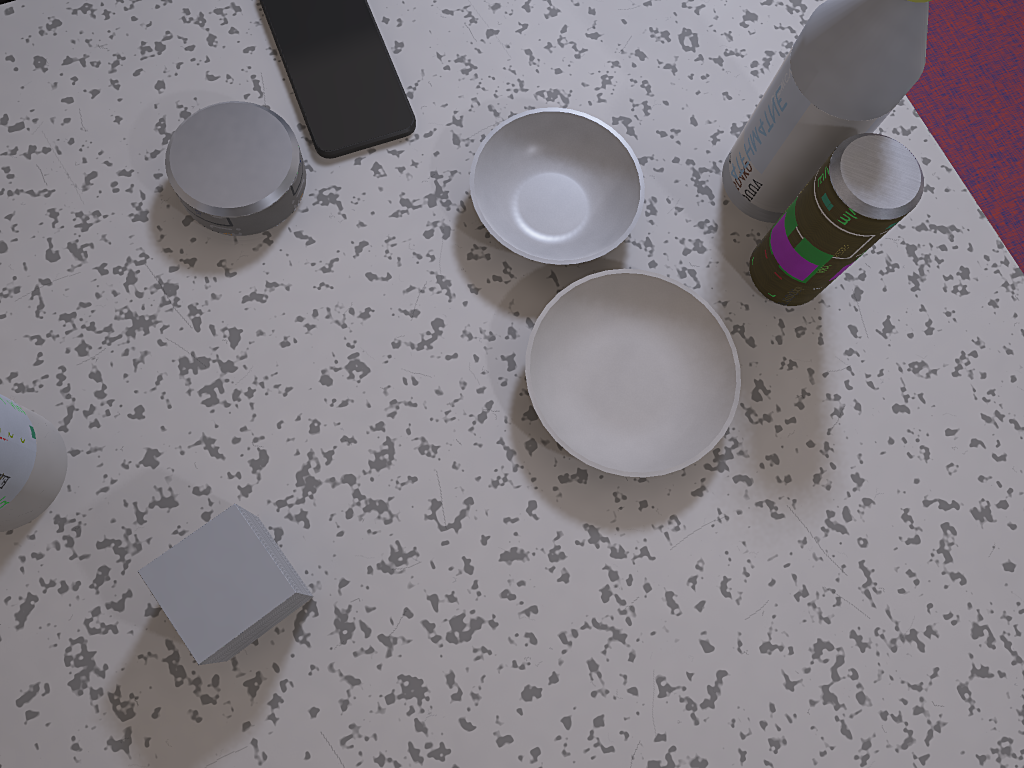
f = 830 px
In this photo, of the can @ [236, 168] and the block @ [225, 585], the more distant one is the can.
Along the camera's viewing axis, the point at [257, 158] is 20.9 in out.
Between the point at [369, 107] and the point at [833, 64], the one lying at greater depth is the point at [369, 107].
